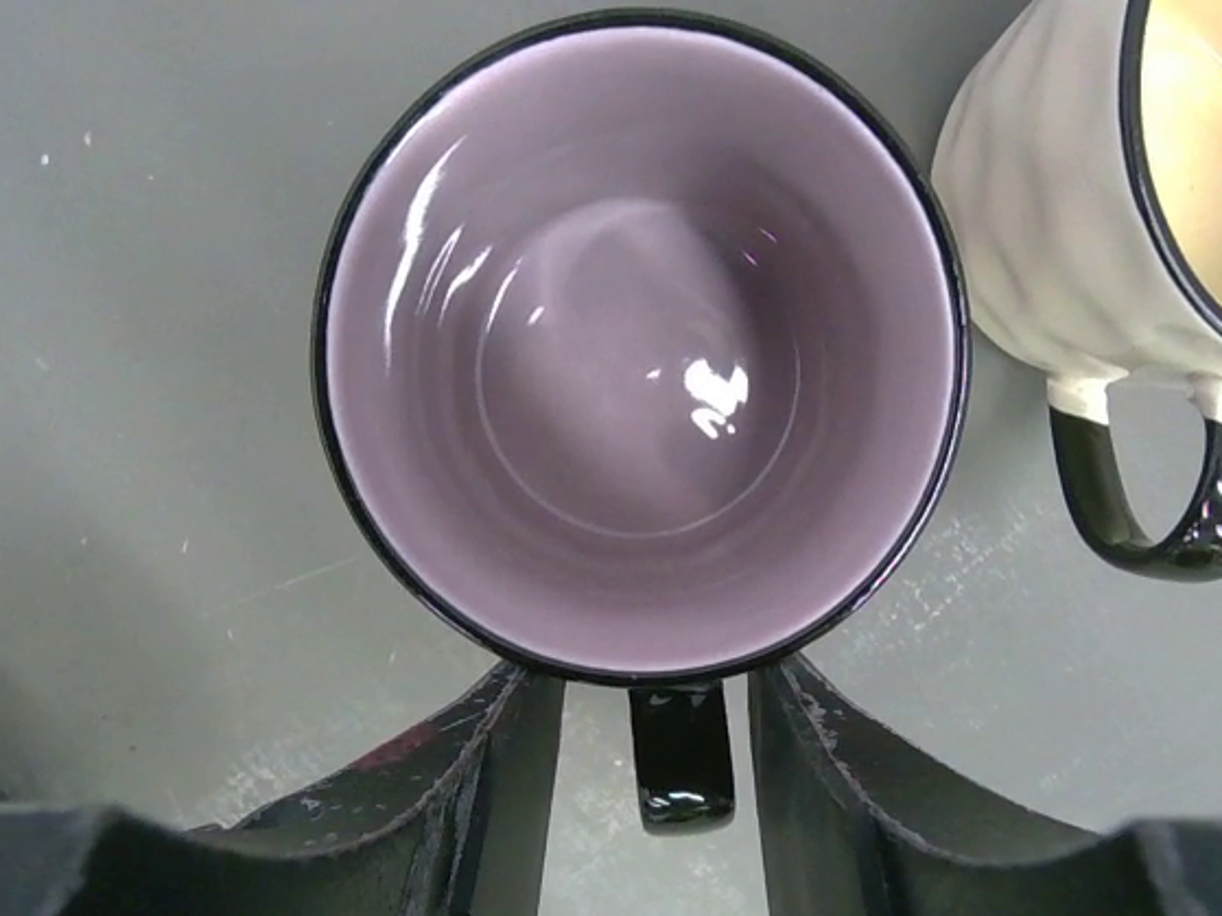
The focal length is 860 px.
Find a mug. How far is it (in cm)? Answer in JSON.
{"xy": [641, 322], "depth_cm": 14.7}
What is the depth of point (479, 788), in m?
0.083
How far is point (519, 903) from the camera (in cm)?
10.3
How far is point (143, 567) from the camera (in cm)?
19.9
